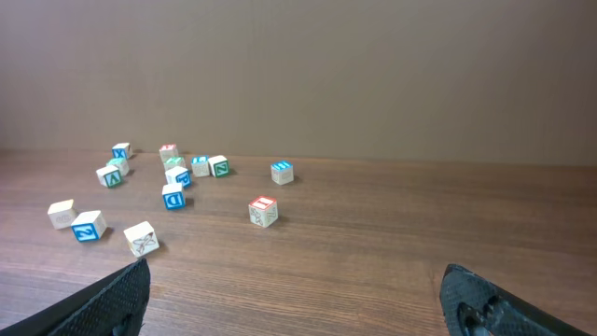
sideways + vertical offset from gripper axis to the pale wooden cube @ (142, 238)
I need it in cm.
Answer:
19.3 cm to the left; 16.6 cm down
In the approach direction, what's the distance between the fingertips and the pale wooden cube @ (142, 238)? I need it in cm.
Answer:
23.2 cm
